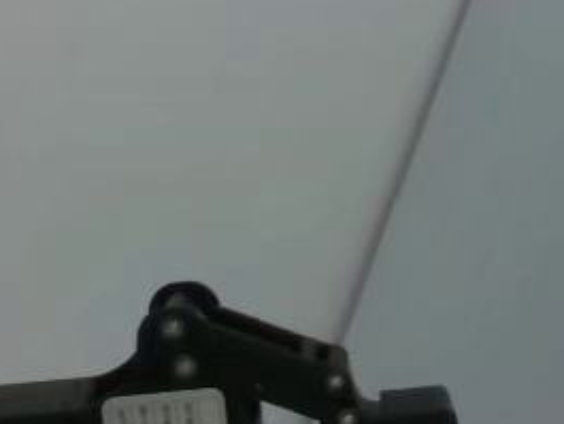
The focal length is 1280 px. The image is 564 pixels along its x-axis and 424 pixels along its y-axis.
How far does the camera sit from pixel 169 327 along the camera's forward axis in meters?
0.277

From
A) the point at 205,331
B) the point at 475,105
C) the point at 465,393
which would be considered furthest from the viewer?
the point at 475,105

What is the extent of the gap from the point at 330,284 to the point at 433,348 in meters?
0.107

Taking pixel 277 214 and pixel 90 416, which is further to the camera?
pixel 277 214

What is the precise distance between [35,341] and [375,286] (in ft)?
0.799

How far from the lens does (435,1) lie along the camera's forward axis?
962 millimetres

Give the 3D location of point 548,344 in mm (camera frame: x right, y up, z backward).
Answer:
(157, -78, -768)

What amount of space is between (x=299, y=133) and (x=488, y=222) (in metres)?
0.151

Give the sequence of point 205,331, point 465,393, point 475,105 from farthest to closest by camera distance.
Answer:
point 475,105, point 465,393, point 205,331

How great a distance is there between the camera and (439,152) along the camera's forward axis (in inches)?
36.21

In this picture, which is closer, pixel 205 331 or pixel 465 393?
pixel 205 331

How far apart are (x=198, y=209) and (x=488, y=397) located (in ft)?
0.760

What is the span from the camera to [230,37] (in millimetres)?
887

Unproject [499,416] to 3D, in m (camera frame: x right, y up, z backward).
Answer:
(0.129, -0.122, -0.775)

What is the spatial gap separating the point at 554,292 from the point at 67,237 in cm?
30.9

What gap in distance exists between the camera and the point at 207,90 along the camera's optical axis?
2.881 ft

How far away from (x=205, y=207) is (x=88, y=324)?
112 millimetres

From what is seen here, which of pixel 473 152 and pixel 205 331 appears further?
pixel 473 152

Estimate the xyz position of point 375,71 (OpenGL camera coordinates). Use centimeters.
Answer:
(6.9, 10.3, -93.8)

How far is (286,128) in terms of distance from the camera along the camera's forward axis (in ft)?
2.971

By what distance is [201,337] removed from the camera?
10.97 inches

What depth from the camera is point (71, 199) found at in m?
0.836

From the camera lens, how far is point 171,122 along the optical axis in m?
0.867
